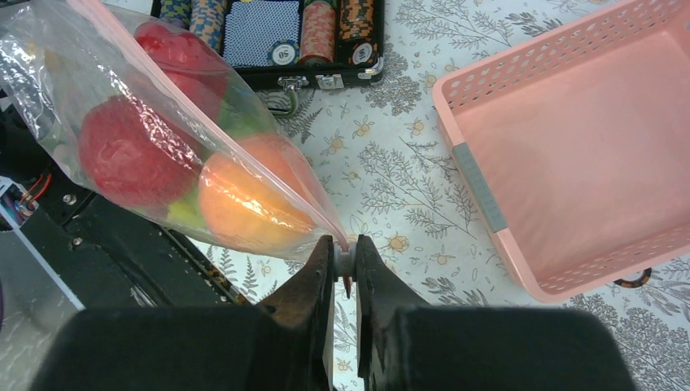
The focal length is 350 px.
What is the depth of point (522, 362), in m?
0.030
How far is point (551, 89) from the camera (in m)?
0.382
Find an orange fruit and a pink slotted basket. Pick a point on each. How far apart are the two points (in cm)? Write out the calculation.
Orange fruit: at (257, 224), depth ≈ 17.7 cm
Pink slotted basket: at (564, 113), depth ≈ 37.4 cm
Gap in the image plane ≈ 29.6 cm
Depth gap = 37.4 - 17.7 = 19.7 cm
Straight-line distance = sqrt(gap in the image plane^2 + depth gap^2) = sqrt(29.6^2 + 19.7^2) = 35.6 cm
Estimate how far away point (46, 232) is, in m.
0.435
